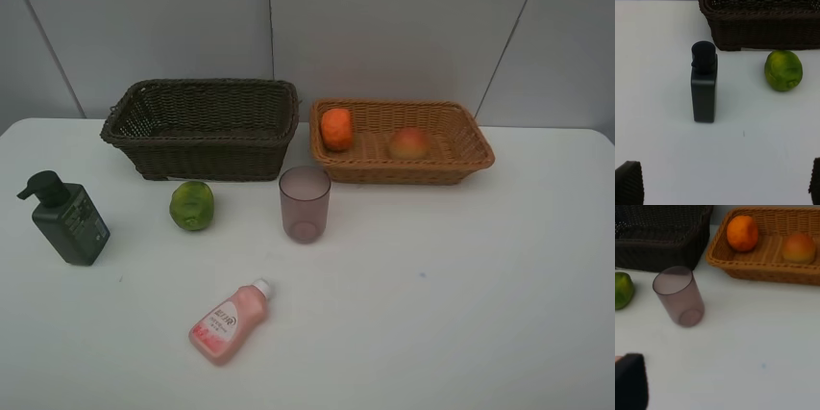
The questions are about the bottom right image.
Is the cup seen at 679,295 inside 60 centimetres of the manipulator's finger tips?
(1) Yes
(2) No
1

